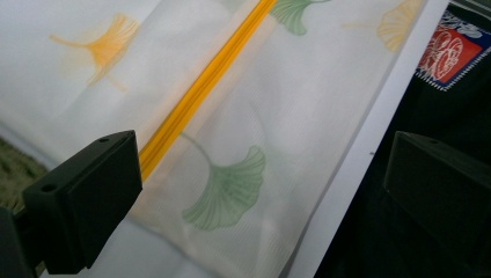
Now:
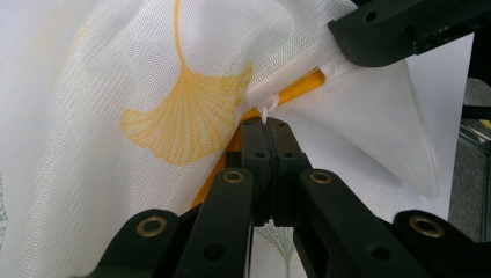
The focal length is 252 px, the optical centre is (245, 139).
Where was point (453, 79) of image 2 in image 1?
out of view
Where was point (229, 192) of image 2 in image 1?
on the gripper
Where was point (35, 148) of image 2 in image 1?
out of view
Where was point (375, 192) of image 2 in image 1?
out of view
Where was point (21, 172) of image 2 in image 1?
out of view
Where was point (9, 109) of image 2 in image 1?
out of view
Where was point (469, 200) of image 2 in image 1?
out of view
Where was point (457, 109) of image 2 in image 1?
out of view
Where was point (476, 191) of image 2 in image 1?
out of view
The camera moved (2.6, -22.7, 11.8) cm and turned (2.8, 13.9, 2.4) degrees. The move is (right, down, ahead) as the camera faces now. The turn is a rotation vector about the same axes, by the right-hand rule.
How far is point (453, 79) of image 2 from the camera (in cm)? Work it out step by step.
Match in image 1: out of view, so can't triangulate
Depth by eye ≈ 18.2 cm
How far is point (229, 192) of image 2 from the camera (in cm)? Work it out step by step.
Match in image 1: it moves with the camera, so can't triangulate
Depth by eye ≈ 5.7 cm
